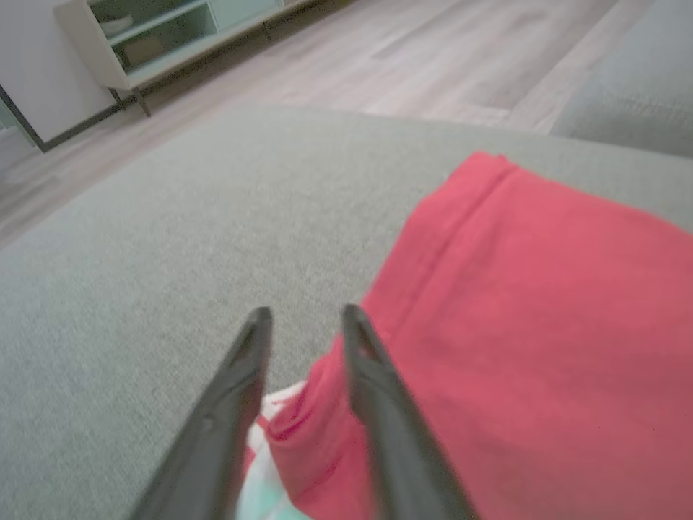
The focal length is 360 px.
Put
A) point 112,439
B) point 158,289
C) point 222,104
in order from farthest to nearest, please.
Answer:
1. point 222,104
2. point 158,289
3. point 112,439

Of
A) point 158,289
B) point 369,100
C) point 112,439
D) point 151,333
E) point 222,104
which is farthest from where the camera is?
point 222,104

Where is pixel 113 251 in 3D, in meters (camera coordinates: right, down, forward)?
(-0.192, -0.008, 0.275)

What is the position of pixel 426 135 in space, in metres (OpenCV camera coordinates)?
(0.066, -0.105, 0.321)

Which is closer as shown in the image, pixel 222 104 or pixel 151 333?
pixel 151 333

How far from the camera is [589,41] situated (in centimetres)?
138.8

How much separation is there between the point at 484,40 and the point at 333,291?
1.770m

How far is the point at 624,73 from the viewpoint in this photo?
427mm

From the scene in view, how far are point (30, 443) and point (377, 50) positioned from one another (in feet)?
6.635

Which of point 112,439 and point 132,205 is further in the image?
point 132,205

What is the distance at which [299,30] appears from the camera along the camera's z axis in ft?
8.228

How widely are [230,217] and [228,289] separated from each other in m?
0.083

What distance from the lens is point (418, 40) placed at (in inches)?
70.41

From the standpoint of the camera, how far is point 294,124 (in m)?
0.399

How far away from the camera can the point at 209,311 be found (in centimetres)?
20.1

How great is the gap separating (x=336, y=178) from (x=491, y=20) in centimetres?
193.4

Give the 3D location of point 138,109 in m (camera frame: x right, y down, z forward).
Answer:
(-1.238, -0.906, 2.054)

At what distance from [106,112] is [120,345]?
8.321 feet

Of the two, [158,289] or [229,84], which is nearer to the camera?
[158,289]

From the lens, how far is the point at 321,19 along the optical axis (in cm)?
261.6

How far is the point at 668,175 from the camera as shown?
235 millimetres

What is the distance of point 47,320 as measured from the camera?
22.8 cm

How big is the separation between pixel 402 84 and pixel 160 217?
1.353m
